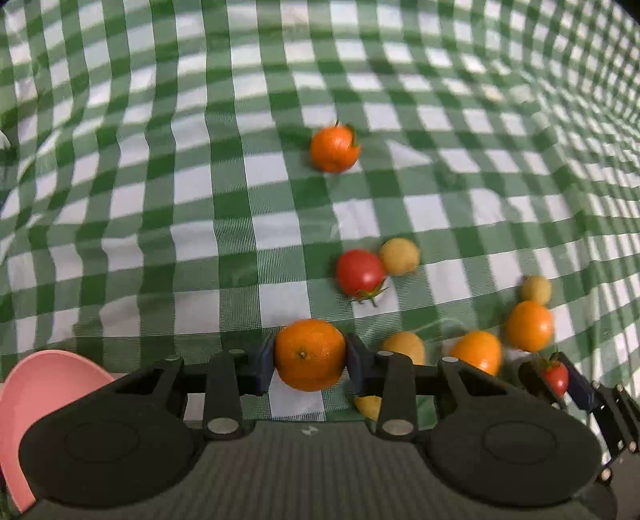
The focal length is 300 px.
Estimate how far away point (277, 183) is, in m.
0.214
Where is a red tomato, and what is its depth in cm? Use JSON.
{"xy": [361, 275], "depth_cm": 17.5}
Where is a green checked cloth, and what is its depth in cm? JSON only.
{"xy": [167, 217], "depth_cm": 20.2}
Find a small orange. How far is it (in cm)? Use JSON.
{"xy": [310, 353], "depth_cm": 12.1}
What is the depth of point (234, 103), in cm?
23.5
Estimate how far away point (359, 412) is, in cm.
16.1
